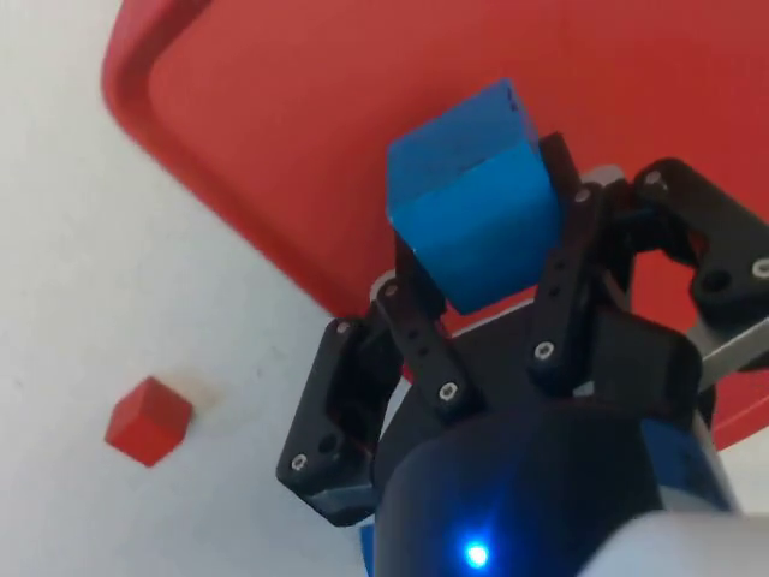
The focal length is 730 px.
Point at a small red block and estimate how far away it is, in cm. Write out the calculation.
Position in the image: (150, 420)
Endpoints: (128, 454), (170, 390)
Size in pixels = sqrt((170 - 128)**2 + (454 - 390)**2) = 77 px
True size ~ 3.8 cm
Distance = focal length * true size / size in pixels = 730 * 3.8 / 77 = 36.0 cm
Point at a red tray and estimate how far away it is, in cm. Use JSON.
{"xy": [273, 102], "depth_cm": 31.1}
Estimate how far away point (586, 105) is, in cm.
32.4
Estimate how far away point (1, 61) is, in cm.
29.4
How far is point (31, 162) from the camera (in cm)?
31.9
